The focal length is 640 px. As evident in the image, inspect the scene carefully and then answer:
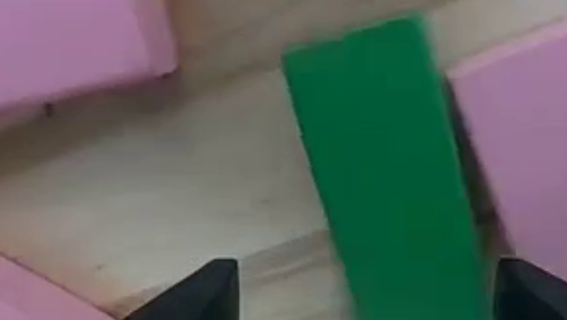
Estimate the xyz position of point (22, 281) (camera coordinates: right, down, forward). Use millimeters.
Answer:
(-54, 25, 134)

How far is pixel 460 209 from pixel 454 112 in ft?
0.058

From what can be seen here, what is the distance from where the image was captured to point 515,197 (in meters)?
0.115

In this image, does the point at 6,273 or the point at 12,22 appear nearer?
the point at 12,22

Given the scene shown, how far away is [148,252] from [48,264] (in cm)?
2.3

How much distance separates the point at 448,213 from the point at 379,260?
1.5 centimetres

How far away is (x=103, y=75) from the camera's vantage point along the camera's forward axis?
11.3 centimetres

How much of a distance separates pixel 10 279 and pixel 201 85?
5.7 centimetres

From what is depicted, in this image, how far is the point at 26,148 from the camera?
0.439 feet

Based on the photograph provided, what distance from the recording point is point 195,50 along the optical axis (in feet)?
0.401

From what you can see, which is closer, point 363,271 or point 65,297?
point 363,271

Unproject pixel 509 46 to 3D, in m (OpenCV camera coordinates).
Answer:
(0.040, -0.020, 0.111)

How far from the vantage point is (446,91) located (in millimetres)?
114

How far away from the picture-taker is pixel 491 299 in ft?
0.372

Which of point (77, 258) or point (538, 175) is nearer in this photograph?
point (538, 175)

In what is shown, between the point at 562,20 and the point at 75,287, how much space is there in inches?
4.41

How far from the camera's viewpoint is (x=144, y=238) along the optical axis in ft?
0.443

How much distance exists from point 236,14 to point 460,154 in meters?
0.049

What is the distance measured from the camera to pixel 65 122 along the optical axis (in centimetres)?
13.1

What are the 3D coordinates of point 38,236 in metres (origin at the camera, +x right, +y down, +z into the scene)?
(-0.052, 0.017, 0.139)

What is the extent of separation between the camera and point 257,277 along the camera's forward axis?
0.133 metres
